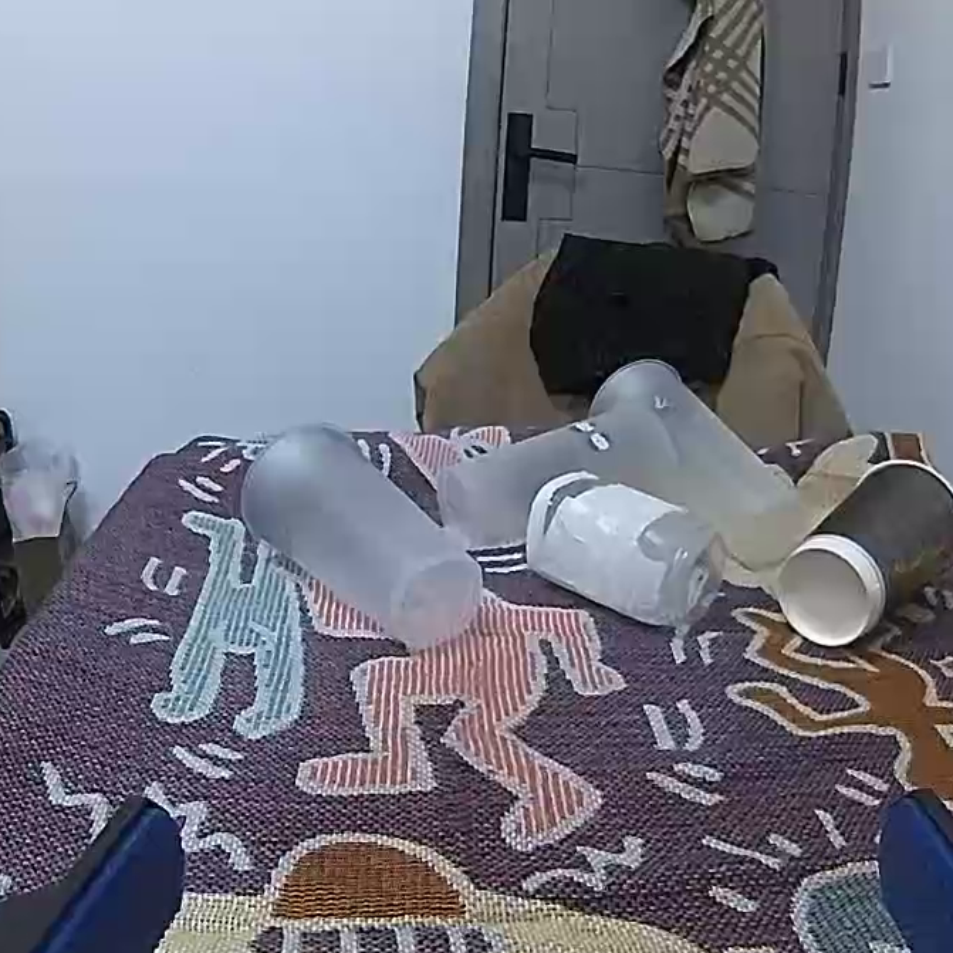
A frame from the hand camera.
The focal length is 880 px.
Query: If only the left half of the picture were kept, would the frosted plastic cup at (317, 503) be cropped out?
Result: No
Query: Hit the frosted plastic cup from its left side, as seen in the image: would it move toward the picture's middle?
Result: Yes
